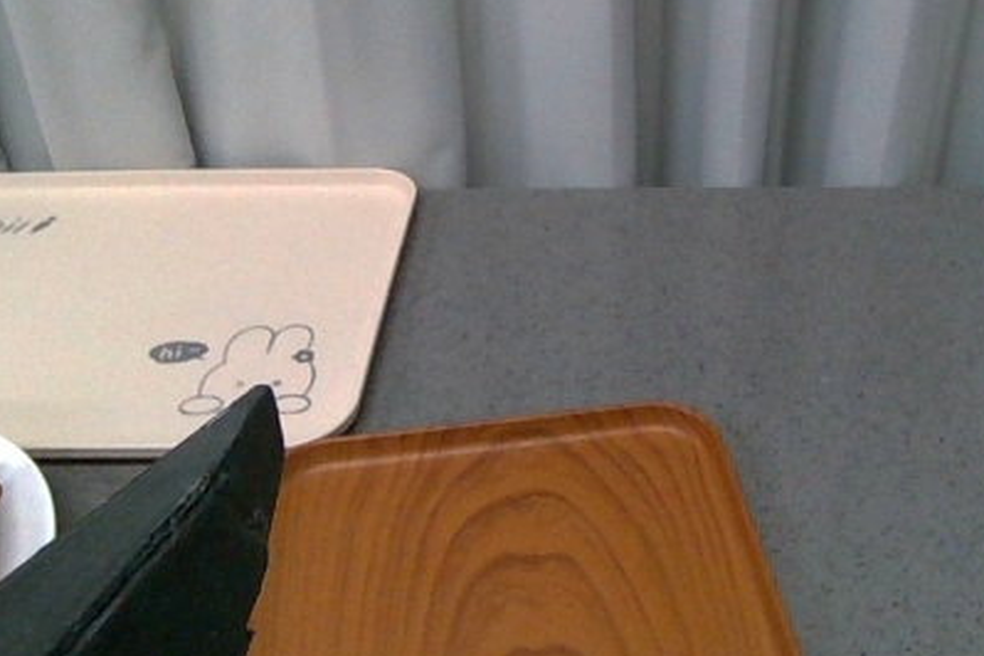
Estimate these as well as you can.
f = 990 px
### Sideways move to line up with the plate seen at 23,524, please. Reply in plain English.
For the fingers to line up with the plate seen at 23,524, the hand should shift 24.9 centimetres left.

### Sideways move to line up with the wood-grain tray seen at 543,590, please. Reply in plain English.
For the fingers to line up with the wood-grain tray seen at 543,590, the hand should shift 2.6 centimetres left.

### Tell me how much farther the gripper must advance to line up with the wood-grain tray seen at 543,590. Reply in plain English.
The approach-axis offset between the TCP and the wood-grain tray seen at 543,590 is 19.7 centimetres.

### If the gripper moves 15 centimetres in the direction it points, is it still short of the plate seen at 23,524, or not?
Yep.

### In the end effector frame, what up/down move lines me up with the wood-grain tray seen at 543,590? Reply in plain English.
To line the gripper up with the wood-grain tray seen at 543,590 in its own frame, it must move 28.3 centimetres down.

